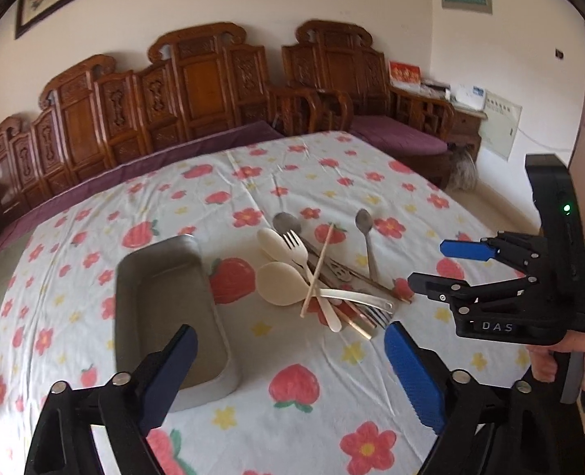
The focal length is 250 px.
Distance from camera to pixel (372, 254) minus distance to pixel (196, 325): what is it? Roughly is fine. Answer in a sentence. Pixel (372, 254) sits deeper in the scene than pixel (196, 325), by 0.08 metres.
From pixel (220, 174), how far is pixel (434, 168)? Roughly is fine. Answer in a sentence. The distance separating pixel (220, 174) and pixel (434, 168) is roughly 1.05 metres.
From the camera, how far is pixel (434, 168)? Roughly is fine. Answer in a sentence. In camera coordinates, pixel (434, 168) has a depth of 1.10 metres.
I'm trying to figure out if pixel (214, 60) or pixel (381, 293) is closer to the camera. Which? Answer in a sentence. In the comparison between pixel (214, 60) and pixel (381, 293), the closer to the camera is pixel (381, 293).
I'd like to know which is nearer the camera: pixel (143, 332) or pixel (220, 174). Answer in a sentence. Looking at pixel (143, 332) and pixel (220, 174), what sits nearer the lens is pixel (143, 332).
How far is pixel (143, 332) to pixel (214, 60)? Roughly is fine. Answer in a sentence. Measured point to point, pixel (143, 332) and pixel (214, 60) are 1.30 metres apart.
